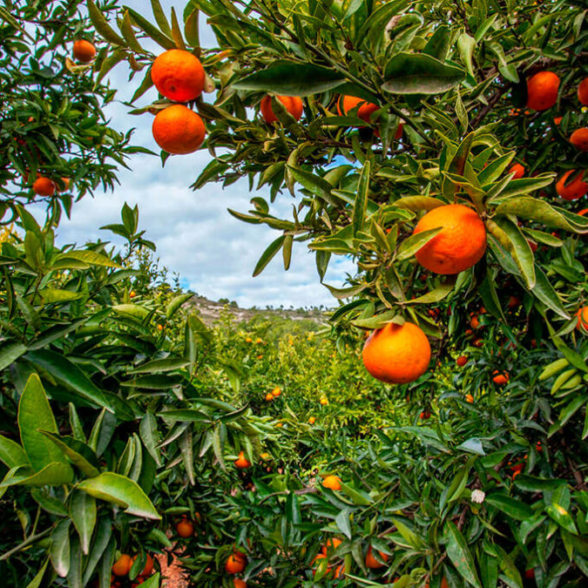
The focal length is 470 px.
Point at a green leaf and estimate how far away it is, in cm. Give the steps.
Location: (292, 79)
Edge pixels: (231, 83), (344, 77)
Size in pixels = √((344 - 231)² + (83 - 77)²) = 113 px
Real size ≈ 10.2 cm
Distance = focal length × real size / size in pixels = 470 × 10.2 / 113 = 42.4 cm
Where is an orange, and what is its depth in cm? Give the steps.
Location: (451, 239)
Edge pixels: (431, 271), (470, 208)
Size in pixels = √((470 - 431)² + (271 - 208)²) = 74 px
Real size ≈ 6.6 cm
Distance = focal length × real size / size in pixels = 470 × 6.6 / 74 = 41.9 cm
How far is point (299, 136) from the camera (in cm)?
61.2
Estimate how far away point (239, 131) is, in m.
0.61
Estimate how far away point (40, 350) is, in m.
0.44
